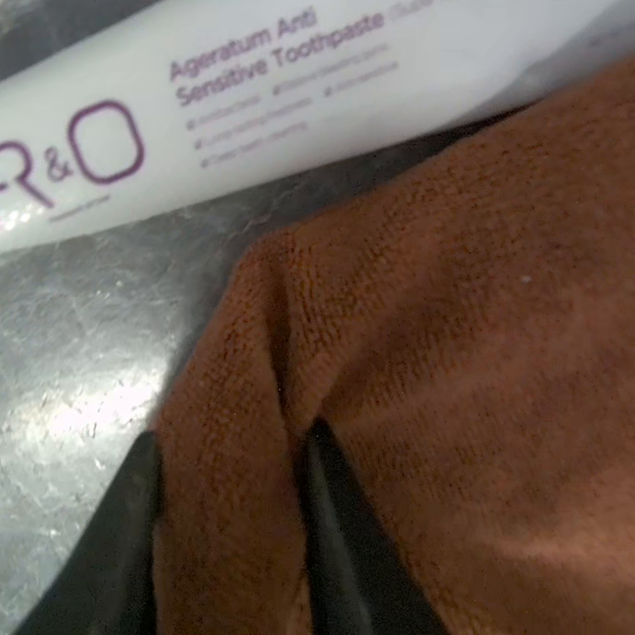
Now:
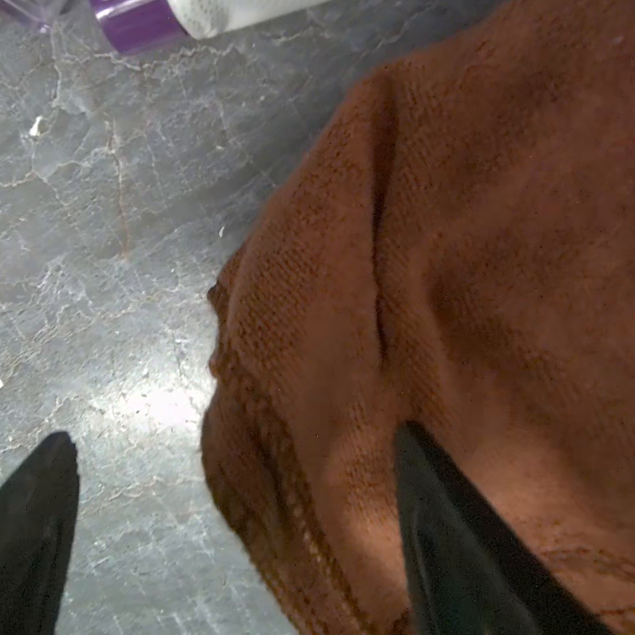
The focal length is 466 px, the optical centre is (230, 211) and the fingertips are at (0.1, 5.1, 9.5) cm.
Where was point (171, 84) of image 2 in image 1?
[6, 272]
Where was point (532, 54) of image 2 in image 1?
[436, 275]
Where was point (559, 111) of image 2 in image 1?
[467, 346]
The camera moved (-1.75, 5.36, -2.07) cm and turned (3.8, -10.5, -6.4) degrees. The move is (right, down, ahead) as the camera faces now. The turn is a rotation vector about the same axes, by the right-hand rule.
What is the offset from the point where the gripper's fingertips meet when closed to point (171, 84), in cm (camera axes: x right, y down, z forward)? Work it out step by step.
In image 1: (6, 272)
Lens distortion: small
Without the rotation = (6, 272) rotated by (-3.8, 10.5, 6.4) degrees = (95, 279)
Disparity in y = 279 - 84 = 195 px
Pixels from centre = 279 - 211 = 68 px
Depth = (focal length * move down - pixels from centre * move ahead) / disparity = (466 * 5.36 - 68 * (-2.07)) / 195 = (2497.76 - (-140.76)) / 195 = 2638.52 / 195 = 13.5 cm
Right of the camera: about -1.7 cm
Down from the camera: about -3.4 cm
Offset = (right, down, depth) - fingertips = (-1.7, -3.4, 13.5) - (0.1, 5.1, 9.5) = (-1.8, -8.5, 4.0) cm
Between the fingers? no
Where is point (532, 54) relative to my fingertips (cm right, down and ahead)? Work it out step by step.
In image 1: (436, 275)
Lens distortion: small
Without the rotation = (436, 275) rotated by (-3.8, 10.5, 6.4) degrees = (540, 346)
Disparity in y = 346 - 54 = 292 px
Pixels from centre = 346 - 211 = 135 px
Depth = (focal length * move down - pixels from centre * move ahead) / disparity = (466 * 5.36 - 135 * (-2.07)) / 292 = (2497.76 - (-279.45)) / 292 = 2777.21 / 292 = 9.5 cm
Right of the camera: about 6.2 cm
Down from the camera: about -3.0 cm
Offset = (right, down, depth) - fingertips = (6.2, -3.0, 9.5) - (0.1, 5.1, 9.5) = (6.1, -8.1, 0.0) cm
Between the fingers? no
